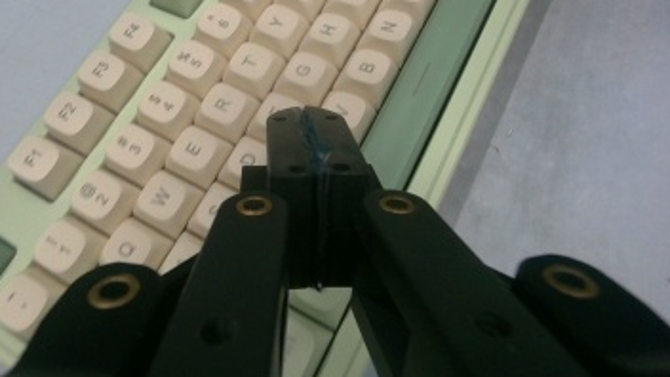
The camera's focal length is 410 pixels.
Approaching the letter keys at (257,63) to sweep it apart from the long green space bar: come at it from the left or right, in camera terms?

Right

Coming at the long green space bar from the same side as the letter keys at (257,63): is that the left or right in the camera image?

Left

